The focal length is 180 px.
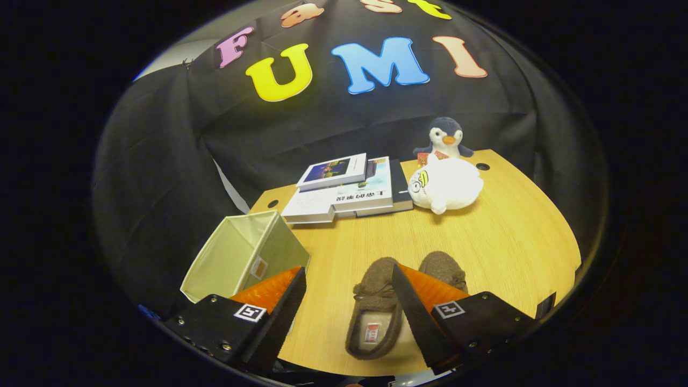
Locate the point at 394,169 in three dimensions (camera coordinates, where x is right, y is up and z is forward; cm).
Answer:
(15.4, 12.2, 57.9)

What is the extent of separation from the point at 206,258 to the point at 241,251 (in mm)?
122

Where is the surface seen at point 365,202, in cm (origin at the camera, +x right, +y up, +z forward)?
(4.2, -0.6, 44.5)

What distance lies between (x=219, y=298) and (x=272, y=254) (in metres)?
0.250

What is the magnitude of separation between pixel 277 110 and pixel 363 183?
0.587m

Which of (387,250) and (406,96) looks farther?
(406,96)

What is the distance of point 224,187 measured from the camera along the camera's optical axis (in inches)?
36.81

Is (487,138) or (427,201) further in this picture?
(487,138)

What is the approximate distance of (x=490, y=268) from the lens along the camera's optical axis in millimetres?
238

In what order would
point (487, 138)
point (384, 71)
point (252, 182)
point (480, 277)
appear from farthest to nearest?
point (252, 182), point (487, 138), point (384, 71), point (480, 277)

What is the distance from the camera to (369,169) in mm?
568

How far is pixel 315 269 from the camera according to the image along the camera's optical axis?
0.385 m

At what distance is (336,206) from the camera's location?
47.2 cm

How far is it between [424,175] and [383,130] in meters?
0.402

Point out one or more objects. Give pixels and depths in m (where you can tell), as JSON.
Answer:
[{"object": "penguin plush", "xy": [446, 137], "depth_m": 0.405}, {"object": "white plush toy", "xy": [446, 185], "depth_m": 0.364}, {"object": "pale green fabric storage box", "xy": [244, 256], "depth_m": 0.416}, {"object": "wooden table", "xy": [499, 242]}]

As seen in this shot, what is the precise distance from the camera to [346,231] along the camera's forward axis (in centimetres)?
45.8

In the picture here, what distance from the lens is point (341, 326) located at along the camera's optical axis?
0.823 ft

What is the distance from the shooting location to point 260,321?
55 millimetres
